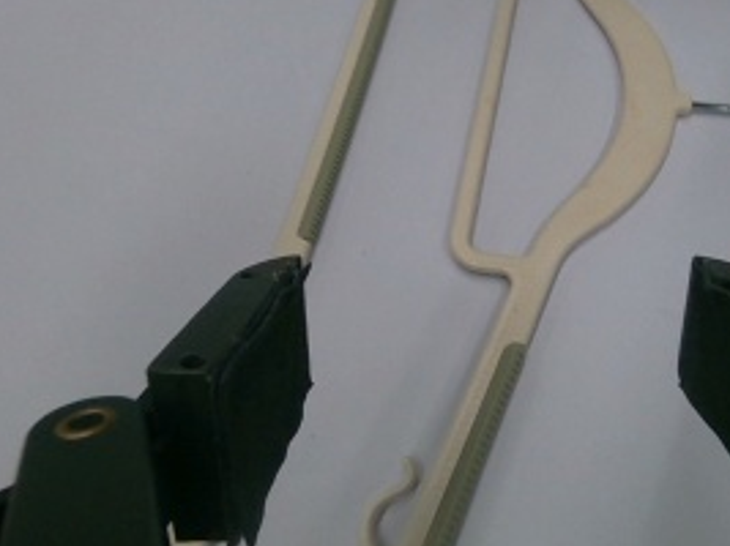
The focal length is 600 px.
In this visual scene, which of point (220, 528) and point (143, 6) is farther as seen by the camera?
point (143, 6)

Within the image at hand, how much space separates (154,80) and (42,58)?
0.056m

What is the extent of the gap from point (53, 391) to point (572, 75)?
0.209 m

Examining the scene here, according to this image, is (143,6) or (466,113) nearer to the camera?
(466,113)

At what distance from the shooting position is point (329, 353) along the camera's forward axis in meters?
0.185

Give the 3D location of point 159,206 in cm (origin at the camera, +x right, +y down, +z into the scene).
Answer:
(-7.3, -2.4, 22.2)

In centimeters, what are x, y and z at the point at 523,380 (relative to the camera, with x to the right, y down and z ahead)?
(4.6, 3.1, 16.9)

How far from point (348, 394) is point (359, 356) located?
0.012 m

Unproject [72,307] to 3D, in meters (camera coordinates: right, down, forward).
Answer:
(-0.096, 0.011, 0.208)

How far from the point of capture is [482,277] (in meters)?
0.187

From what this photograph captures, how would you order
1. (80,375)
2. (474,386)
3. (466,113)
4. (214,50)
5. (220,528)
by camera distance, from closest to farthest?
(220,528), (474,386), (80,375), (466,113), (214,50)

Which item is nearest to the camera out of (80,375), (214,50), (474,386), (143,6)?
(474,386)

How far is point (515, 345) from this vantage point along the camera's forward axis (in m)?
0.172

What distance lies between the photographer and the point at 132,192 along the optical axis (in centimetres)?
22.6

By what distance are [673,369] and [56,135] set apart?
24.0 cm

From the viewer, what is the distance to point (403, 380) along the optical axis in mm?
176

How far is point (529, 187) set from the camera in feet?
0.653

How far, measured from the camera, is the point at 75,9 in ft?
0.923

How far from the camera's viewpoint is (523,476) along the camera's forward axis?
158 millimetres

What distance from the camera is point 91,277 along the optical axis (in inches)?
8.35

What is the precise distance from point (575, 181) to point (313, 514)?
0.134m

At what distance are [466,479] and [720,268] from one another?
9.5cm

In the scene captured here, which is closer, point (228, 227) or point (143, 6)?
point (228, 227)
